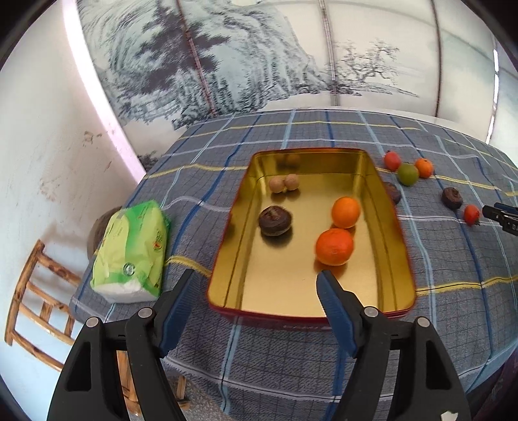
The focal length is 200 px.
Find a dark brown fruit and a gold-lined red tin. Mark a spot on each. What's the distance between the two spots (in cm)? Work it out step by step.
Dark brown fruit: pixel (275, 221), depth ≈ 22.6 cm
Gold-lined red tin: pixel (393, 227), depth ≈ 17.1 cm
Gap across the image ≈ 12.0 cm
Depth gap = 22.6 - 17.1 = 5.5 cm
Straight-line distance = sqrt(gap across the image^2 + depth gap^2) = sqrt(12.0^2 + 5.5^2) = 13.2 cm
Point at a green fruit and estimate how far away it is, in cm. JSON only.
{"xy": [408, 174], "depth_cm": 23.7}
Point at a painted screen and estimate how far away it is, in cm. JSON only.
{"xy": [259, 58], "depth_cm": 54.6}
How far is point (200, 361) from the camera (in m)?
0.142
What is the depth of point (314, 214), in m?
0.254
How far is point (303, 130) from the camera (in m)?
0.436
